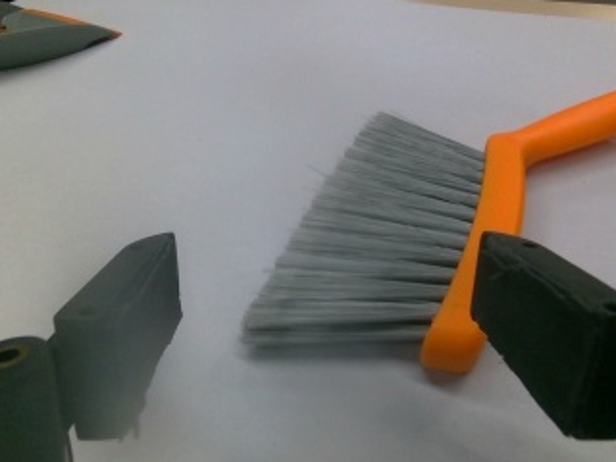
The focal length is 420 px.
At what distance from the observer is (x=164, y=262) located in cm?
8.5

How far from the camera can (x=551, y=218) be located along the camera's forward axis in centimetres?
17.9

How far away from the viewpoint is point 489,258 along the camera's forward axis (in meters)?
0.089

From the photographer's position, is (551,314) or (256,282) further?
(256,282)

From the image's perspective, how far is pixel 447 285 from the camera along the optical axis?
5.95 inches

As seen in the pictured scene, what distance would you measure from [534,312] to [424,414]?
0.206 ft

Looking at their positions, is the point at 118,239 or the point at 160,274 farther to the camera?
the point at 118,239

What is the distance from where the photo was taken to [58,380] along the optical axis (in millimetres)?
62

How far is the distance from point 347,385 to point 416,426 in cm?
2.3

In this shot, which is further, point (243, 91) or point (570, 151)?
point (243, 91)

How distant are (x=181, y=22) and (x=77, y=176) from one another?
0.242m

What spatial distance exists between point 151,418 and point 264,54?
0.903 feet

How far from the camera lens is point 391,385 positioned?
133 mm

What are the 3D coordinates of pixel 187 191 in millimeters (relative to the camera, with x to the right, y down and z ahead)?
(-61, -20, 208)

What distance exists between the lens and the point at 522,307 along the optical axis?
0.080 metres

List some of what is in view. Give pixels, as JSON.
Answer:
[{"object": "brush", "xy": [472, 239]}]

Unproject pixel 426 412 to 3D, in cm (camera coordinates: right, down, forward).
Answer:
(3.5, 5.4, 12.6)

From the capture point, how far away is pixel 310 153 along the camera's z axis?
0.736ft
